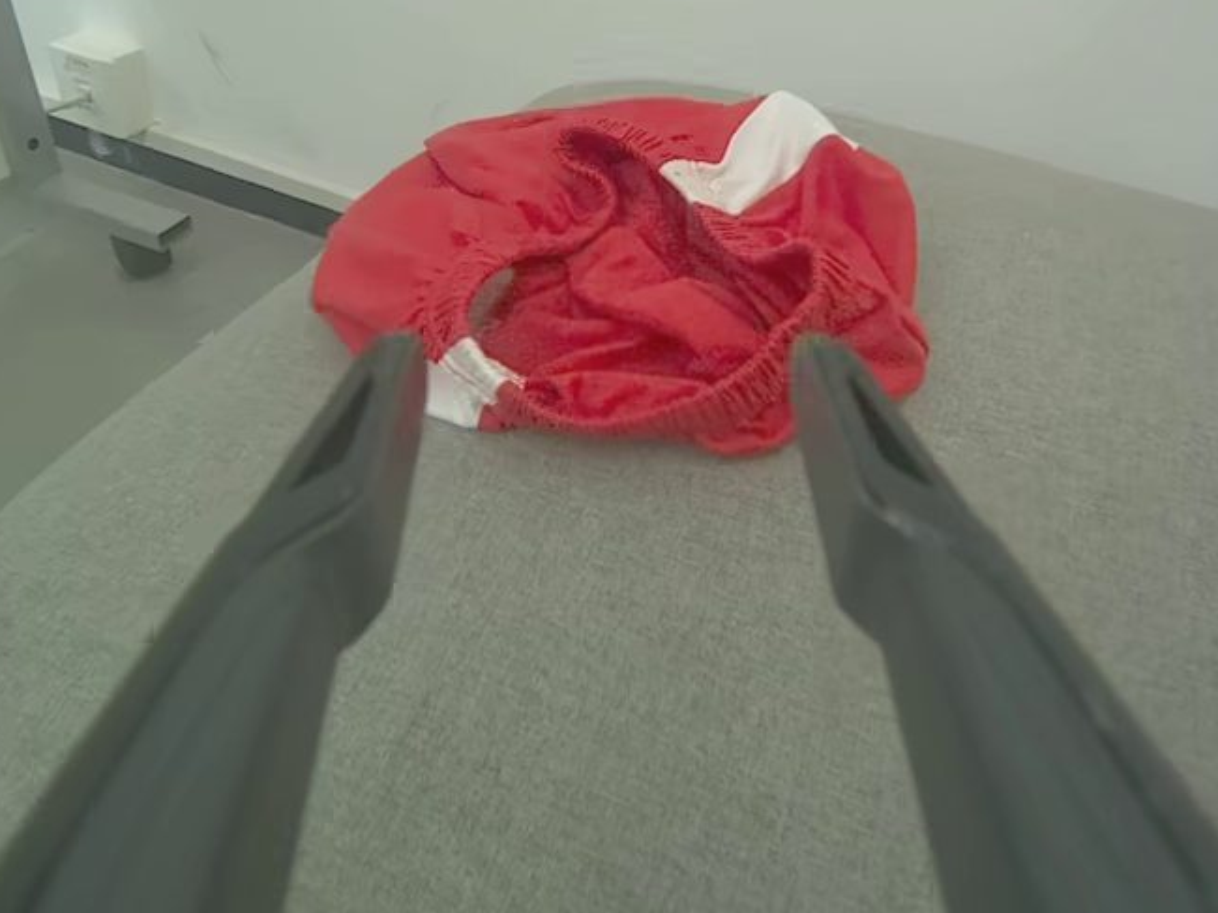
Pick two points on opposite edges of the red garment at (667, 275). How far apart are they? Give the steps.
True size ≈ 20.3 cm
Endpoints: (313, 287), (914, 268)
Apparent size = sqrt((914 - 313)^2 + (287 - 268)^2) = 601 px
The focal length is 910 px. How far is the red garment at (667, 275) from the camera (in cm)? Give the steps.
Distance from the camera = focal length * true size / apparent size = 910 * 20.3 / 601 = 30.7 cm
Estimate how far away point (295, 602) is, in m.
0.074
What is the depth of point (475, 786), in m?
0.196
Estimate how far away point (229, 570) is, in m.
0.074
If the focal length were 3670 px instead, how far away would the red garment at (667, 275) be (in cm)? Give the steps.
Distance from the camera = focal length * true size / apparent size = 3670 * 20.3 / 601 = 124.0 cm
